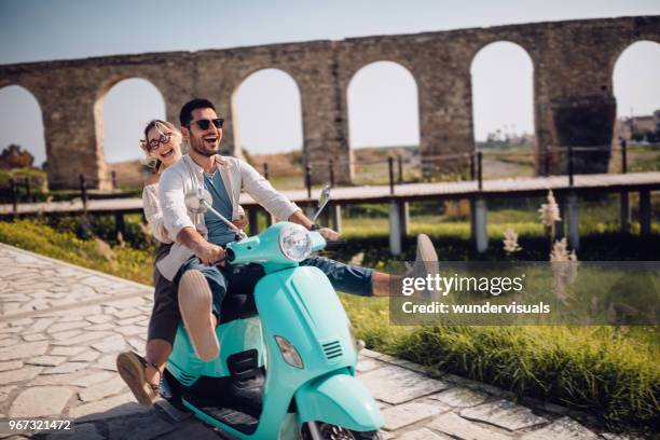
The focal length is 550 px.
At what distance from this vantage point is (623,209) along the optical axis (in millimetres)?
10625

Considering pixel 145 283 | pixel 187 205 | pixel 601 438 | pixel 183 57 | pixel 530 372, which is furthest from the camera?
pixel 183 57

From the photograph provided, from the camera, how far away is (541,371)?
3.12 meters

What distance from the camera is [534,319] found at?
390 cm

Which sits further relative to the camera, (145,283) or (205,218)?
(145,283)

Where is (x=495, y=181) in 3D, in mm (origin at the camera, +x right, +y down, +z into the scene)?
(3457, -799, 11508)

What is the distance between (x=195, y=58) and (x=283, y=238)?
627 inches

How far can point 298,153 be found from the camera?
28.8 meters

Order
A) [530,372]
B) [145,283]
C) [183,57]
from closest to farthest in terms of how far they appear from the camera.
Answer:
[530,372], [145,283], [183,57]

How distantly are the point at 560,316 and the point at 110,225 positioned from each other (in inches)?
361

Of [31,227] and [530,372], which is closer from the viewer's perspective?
[530,372]

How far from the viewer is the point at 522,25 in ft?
51.4

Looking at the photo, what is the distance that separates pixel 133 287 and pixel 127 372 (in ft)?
12.1

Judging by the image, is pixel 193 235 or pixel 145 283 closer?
pixel 193 235

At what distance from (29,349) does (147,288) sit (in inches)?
70.3

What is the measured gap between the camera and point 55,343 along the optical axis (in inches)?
166

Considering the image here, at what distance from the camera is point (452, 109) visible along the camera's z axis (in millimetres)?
16266

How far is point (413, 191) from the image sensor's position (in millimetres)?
10266

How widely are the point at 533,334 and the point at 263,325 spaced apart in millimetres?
2027

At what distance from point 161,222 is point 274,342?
120cm

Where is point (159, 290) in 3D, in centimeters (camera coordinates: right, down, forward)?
(-84, 35, 271)

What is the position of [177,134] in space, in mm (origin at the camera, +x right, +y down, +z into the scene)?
(-910, -511, 3285)

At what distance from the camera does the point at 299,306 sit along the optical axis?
2043 millimetres
